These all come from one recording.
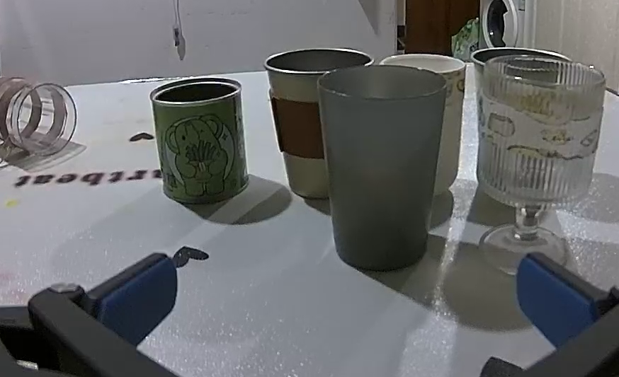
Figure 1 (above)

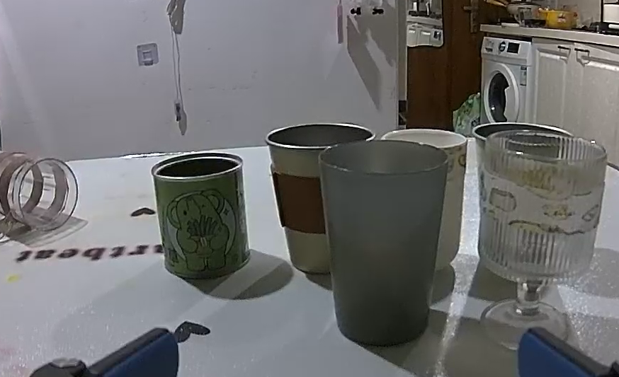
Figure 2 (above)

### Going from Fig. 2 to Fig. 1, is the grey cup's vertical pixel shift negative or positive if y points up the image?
positive

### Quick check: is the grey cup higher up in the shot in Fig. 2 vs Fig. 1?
no

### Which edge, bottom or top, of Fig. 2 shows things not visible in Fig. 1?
top

